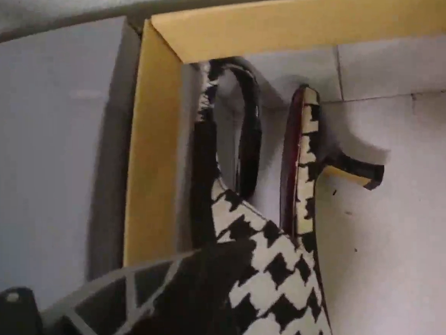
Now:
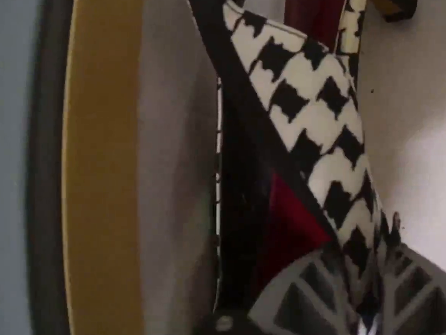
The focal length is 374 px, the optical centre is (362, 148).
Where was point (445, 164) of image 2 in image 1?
[423, 313]
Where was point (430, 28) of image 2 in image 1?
[404, 195]
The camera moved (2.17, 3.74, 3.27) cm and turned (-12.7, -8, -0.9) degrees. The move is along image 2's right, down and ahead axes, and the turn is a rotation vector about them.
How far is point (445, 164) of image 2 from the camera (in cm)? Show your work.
Match in image 1: (423, 313)
Lens distortion: too large to triangulate
Depth ≈ 17.0 cm
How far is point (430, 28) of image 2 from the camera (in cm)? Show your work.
Match in image 1: (404, 195)
Lens distortion: small
With the camera's turn undone = (404, 195) rotated by (12.7, 8, 0.9) degrees = (458, 113)
Disparity in y = 113 - 28 = 85 px
Pixels from centre = 113 - 148 = -35 px
Depth = (focal length * move down - pixels from centre * move ahead) / disparity = (374 * 3.74 - (-35) * 3.27) / 85 = (1398.76 - (-114.45)) / 85 = 1513.21 / 85 = 17.8 cm
